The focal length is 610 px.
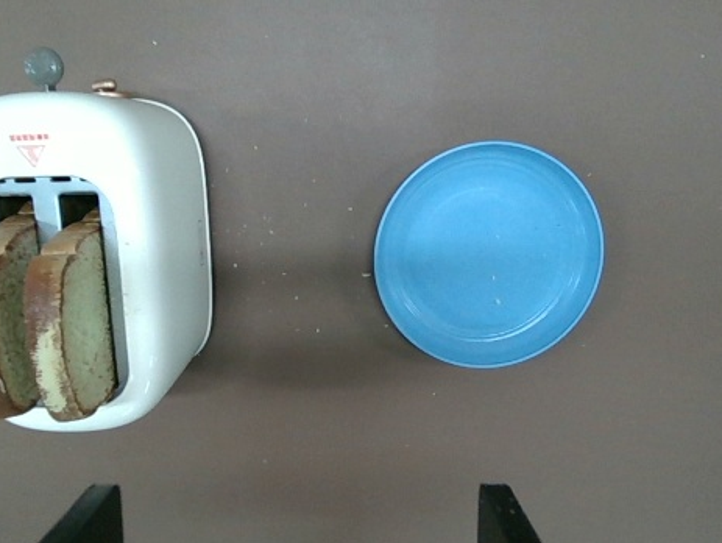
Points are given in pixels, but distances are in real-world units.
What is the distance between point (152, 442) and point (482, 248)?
36.1 centimetres

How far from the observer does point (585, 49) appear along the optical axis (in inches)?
20.25

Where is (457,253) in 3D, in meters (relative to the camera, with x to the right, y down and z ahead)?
(0.085, -0.016, 0.540)

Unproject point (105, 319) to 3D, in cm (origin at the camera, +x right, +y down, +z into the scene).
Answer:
(-16.3, 3.0, 37.8)

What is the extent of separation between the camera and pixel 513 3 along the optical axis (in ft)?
1.654

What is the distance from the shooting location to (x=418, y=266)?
1.771ft

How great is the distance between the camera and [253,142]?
0.519 metres

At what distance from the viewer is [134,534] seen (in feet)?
1.952

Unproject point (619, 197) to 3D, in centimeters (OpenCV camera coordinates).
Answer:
(22.9, -6.6, 54.3)

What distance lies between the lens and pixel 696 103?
0.528 m

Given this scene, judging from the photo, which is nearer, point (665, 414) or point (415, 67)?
point (415, 67)

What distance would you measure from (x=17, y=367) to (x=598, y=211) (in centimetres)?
47.0

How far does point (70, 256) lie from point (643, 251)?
1.554 ft

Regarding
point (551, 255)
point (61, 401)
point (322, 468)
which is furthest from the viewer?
point (322, 468)

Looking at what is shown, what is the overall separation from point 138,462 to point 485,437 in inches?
13.29

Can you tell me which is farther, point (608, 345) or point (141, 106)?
point (608, 345)

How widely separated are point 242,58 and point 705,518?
628 mm

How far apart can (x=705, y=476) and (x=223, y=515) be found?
478 mm

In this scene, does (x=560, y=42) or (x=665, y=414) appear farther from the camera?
(x=665, y=414)

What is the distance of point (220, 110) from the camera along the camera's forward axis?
51.2 centimetres

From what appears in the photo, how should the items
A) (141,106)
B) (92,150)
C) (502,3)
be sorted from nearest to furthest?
(92,150), (141,106), (502,3)

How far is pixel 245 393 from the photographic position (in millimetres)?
567

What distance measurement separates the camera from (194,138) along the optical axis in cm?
50.3
